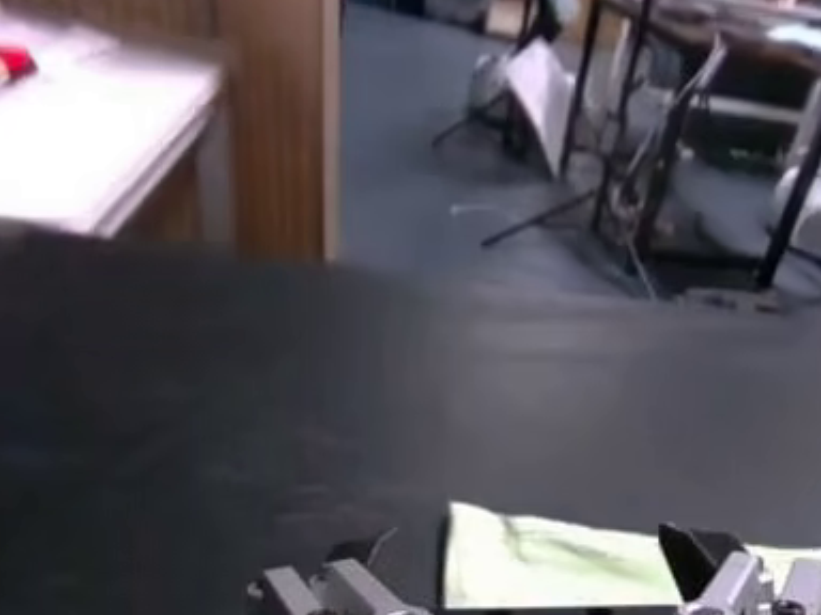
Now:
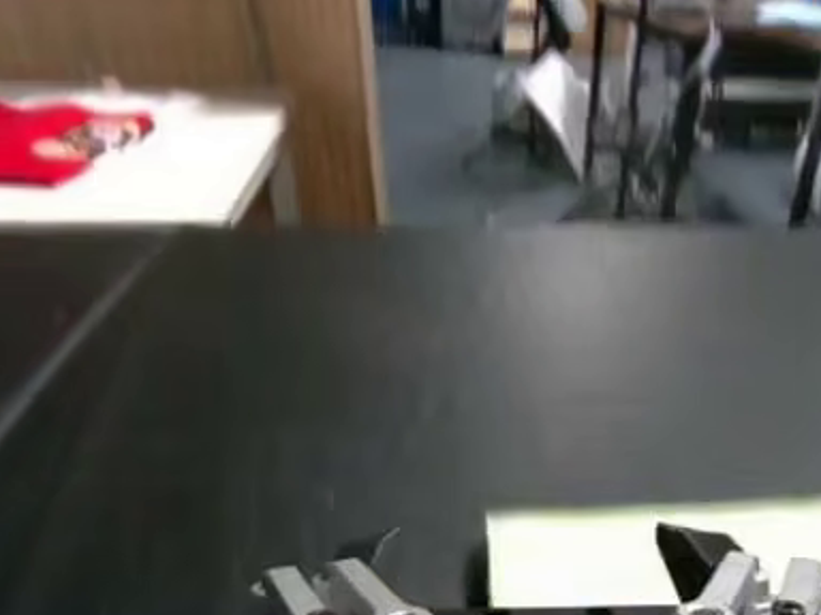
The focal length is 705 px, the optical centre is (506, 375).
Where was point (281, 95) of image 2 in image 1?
[222, 50]
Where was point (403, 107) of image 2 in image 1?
[375, 75]
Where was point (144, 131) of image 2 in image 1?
[16, 74]
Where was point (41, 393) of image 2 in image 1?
out of view
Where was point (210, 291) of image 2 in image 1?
[25, 355]
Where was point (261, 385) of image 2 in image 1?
[52, 574]
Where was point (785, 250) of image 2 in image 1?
out of view
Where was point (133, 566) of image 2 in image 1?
out of view
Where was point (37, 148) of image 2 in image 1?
out of view
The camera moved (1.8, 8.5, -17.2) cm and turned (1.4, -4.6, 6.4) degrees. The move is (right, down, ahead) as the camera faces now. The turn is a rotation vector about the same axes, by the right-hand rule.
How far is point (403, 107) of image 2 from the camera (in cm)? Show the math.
In image 1: (375, 75)
Lens distortion: small
With the camera's turn undone = (375, 75) rotated by (-1.4, 4.6, -6.4) degrees = (403, 112)
Shift in y = 112 − 107 = 5 px, too small to triangulate
Depth ≈ 436.3 cm
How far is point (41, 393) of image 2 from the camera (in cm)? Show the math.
In image 1: out of view, so can't triangulate
Depth ≈ 40.9 cm
